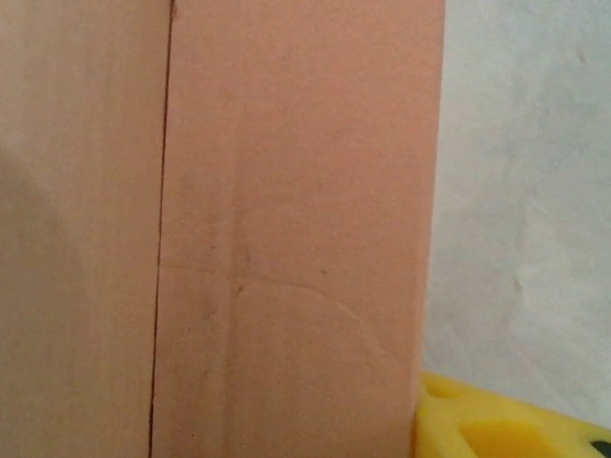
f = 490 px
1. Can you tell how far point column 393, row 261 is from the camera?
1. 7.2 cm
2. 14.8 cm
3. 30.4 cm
1. 7.2 cm
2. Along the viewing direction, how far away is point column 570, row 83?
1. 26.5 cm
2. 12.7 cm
1. 26.5 cm
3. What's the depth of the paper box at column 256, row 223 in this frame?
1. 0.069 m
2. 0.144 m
1. 0.069 m
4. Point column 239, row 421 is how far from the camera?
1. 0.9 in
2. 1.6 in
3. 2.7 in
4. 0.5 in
3. 2.7 in
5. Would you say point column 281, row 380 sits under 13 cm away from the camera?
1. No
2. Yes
2. Yes
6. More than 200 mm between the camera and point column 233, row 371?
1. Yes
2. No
2. No
